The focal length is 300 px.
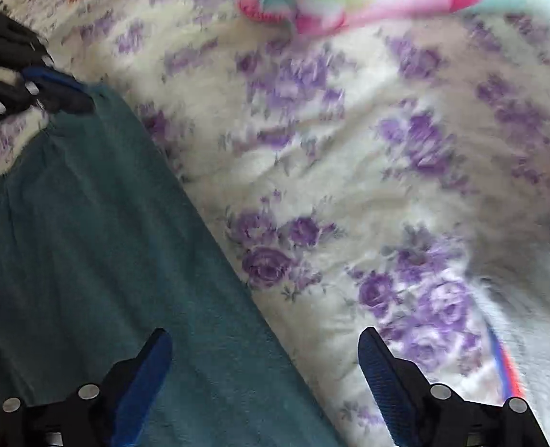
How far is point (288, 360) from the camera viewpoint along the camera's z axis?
0.116 m

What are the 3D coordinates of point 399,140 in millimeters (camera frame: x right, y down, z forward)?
(63, -43, 137)

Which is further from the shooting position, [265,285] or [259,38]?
[259,38]

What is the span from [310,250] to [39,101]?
7.53 inches

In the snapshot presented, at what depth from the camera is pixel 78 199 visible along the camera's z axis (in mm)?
153

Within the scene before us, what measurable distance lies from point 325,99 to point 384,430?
165 millimetres

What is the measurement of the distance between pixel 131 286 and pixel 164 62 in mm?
155

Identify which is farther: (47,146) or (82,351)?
(47,146)

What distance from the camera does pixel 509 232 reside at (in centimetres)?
11.5

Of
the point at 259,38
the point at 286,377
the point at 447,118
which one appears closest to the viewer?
the point at 286,377

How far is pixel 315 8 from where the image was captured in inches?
5.51

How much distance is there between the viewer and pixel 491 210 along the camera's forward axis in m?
0.120

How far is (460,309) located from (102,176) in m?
0.202

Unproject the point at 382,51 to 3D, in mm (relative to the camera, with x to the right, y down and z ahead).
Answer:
(67, -109, 154)

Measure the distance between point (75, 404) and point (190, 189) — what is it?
11.2 cm

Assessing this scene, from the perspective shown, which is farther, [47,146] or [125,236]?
[47,146]

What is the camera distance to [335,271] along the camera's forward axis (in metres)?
0.125

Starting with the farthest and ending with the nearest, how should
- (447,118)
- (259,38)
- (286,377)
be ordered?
(259,38), (447,118), (286,377)

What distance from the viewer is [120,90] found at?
18.1cm

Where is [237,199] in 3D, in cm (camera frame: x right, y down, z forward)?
(-1.8, -1.1, 14.0)

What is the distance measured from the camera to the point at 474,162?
12.8 centimetres

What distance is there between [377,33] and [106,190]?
0.640 ft

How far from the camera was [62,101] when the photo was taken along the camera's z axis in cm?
14.0
